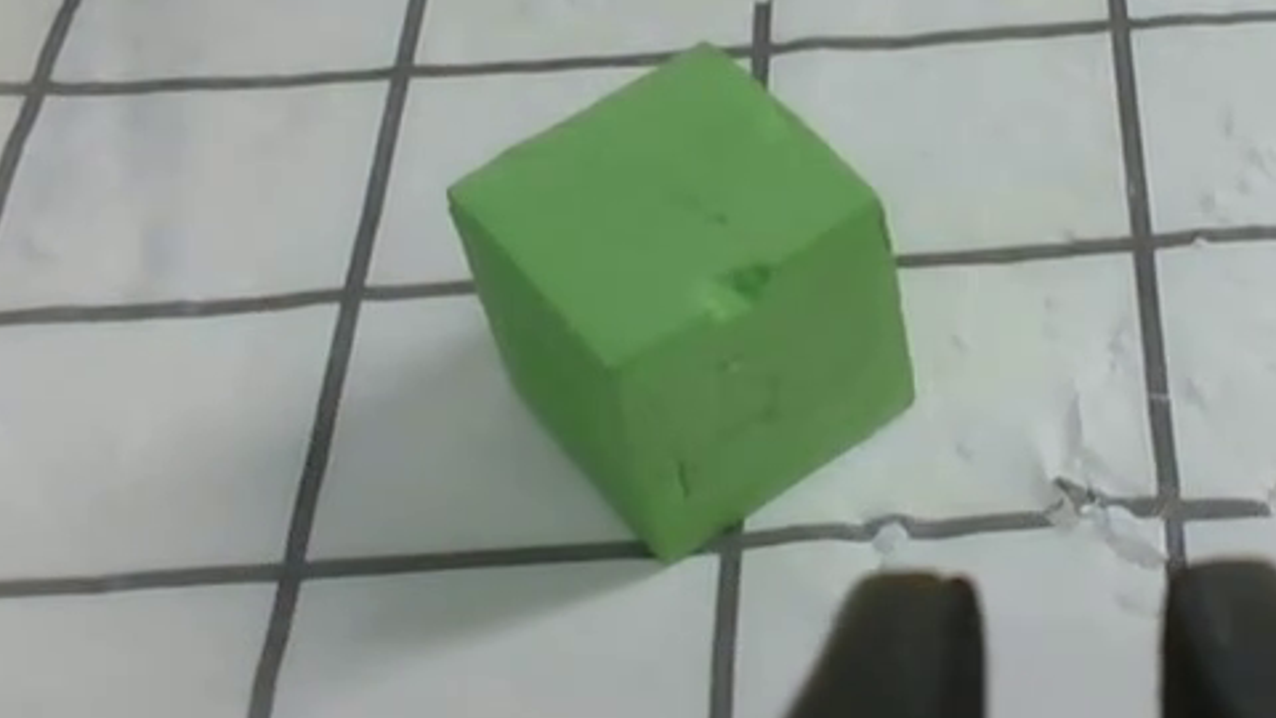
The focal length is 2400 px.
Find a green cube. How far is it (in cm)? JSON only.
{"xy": [671, 230], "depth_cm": 23.6}
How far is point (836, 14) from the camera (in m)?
0.308
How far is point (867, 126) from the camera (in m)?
0.293
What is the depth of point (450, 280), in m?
0.280
